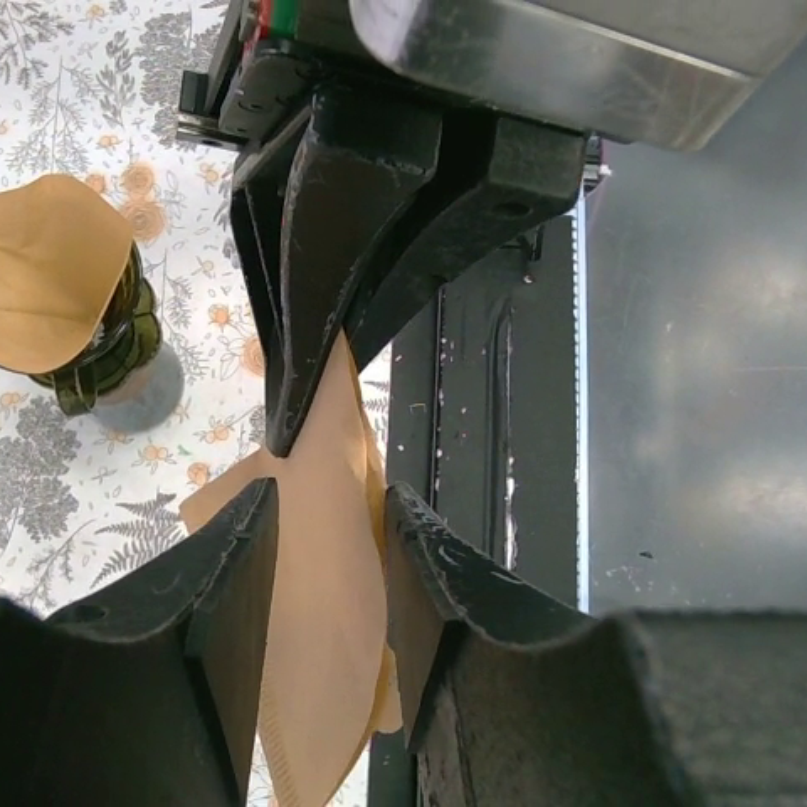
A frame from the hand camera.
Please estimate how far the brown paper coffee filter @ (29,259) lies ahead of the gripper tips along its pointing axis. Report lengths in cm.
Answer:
23.3 cm
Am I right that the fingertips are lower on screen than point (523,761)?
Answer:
no
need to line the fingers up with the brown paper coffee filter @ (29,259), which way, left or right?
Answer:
left
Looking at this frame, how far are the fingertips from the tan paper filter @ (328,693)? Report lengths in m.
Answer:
0.052 m
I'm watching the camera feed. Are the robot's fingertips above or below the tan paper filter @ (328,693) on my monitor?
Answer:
above
